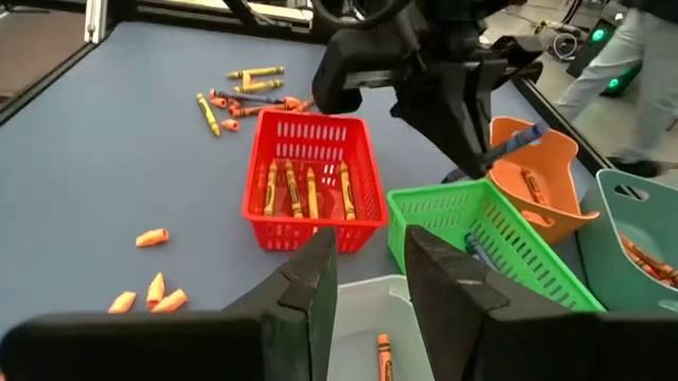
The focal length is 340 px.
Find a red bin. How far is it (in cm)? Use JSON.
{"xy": [319, 141], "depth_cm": 38.1}
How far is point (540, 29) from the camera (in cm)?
430.3
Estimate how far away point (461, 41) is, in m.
0.229
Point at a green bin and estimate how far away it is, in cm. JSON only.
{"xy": [460, 207], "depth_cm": 33.0}
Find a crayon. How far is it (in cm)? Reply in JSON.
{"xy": [346, 194], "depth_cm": 35.3}
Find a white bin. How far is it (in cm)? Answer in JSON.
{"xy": [375, 310], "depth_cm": 24.2}
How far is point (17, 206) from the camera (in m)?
0.296
